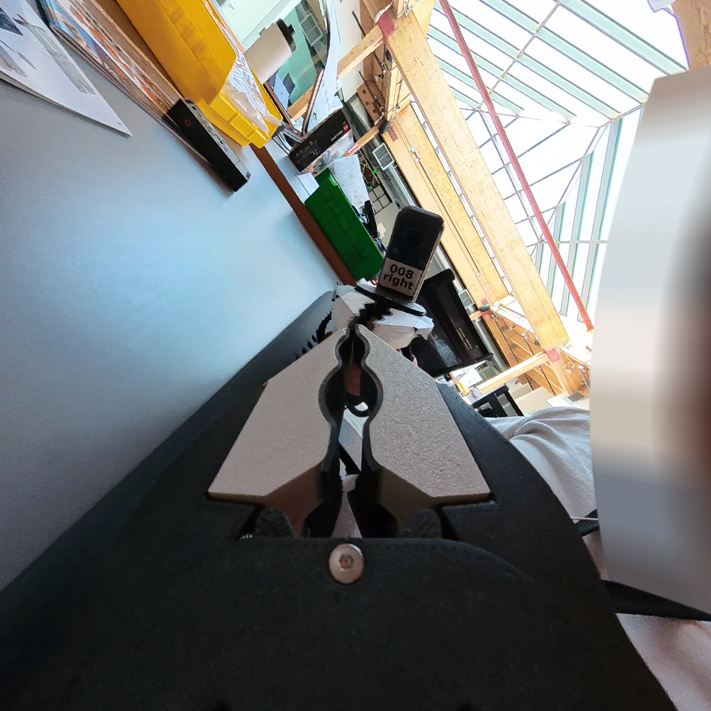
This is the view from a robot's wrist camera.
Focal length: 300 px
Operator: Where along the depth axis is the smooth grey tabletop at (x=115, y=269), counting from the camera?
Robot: about 6.6 inches
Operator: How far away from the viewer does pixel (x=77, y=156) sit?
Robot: about 7.5 inches
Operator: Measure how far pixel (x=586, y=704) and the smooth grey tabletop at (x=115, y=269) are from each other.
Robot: about 9.0 inches
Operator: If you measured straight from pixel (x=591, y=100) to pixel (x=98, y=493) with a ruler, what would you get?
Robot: about 288.9 inches
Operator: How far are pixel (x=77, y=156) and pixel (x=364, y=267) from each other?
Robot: about 28.2 inches
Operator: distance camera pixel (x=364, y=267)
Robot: about 34.1 inches
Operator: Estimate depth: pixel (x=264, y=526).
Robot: about 2.3 inches
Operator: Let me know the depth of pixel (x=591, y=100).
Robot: about 188.0 inches
